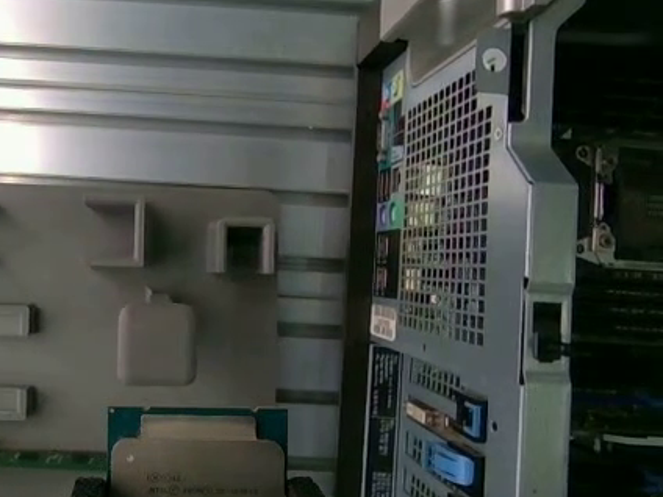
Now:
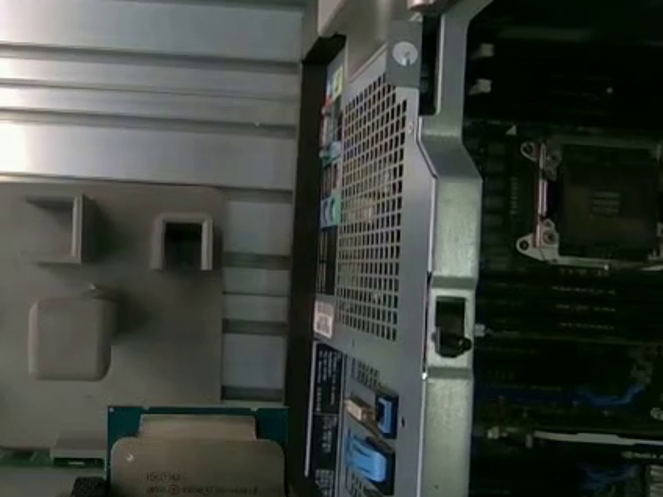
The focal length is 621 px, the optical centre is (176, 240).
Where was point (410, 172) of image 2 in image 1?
[499, 178]
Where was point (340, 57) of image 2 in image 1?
[399, 61]
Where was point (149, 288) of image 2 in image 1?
[205, 291]
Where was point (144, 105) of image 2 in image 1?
[198, 109]
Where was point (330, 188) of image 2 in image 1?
[389, 192]
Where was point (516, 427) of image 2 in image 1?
[585, 430]
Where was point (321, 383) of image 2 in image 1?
[377, 386]
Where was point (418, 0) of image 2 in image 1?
[508, 7]
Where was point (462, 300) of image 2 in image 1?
[558, 306]
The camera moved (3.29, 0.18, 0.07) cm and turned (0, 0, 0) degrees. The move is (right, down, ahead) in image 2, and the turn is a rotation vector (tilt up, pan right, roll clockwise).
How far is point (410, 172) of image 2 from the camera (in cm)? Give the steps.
In image 1: (499, 178)
Lens distortion: small
Corrected for the turn = (499, 178) rotated by (0, 0, 0) degrees = (499, 178)
Disparity in x = 499 − 410 = 89 px
Pixels from centre = 499 − 176 = 323 px
Depth = (focal length × move right − pixels from centre × move ahead) / disparity = (621 × 3.29 − 323 × 0.07) / 89 = (2043.09 − 22.61) / 89 = 2020.48 / 89 = 22.7 cm
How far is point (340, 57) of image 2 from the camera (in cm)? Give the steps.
In image 1: (399, 61)
Lens distortion: small
Corrected for the turn = (399, 61) rotated by (0, 0, 0) degrees = (399, 61)
Disparity in x = 399 − 340 = 59 px
Pixels from centre = 399 − 176 = 223 px
Depth = (focal length × move right − pixels from centre × move ahead) / disparity = (621 × 3.29 − 223 × 0.07) / 59 = (2043.09 − 15.61) / 59 = 2027.48 / 59 = 34.4 cm
